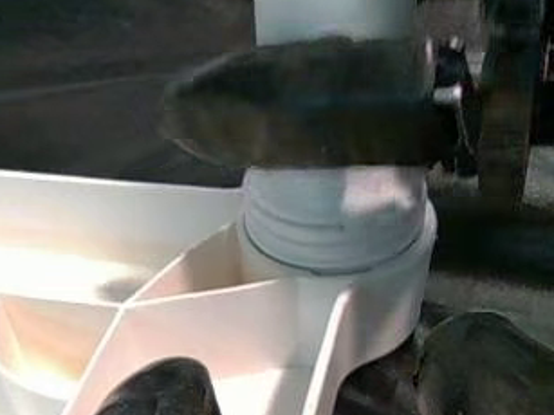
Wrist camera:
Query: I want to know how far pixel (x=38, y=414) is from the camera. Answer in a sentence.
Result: The distance between the lens and pixel (x=38, y=414) is 0.165 m.
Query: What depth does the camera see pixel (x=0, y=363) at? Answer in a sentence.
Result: Pixel (x=0, y=363) lies at roughly 0.174 m from the camera.
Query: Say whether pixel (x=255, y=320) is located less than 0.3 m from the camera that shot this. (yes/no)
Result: Yes
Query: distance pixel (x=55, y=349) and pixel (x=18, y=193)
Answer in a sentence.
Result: The segment joining pixel (x=55, y=349) and pixel (x=18, y=193) has a length of 0.064 m.
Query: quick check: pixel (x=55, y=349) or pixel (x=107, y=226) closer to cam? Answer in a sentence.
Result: Comparing pixel (x=55, y=349) and pixel (x=107, y=226), the smaller distance from the camera belongs to pixel (x=55, y=349).
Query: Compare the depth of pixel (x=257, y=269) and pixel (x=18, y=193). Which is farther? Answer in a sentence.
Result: Looking at pixel (x=257, y=269) and pixel (x=18, y=193), the one further back is pixel (x=18, y=193).
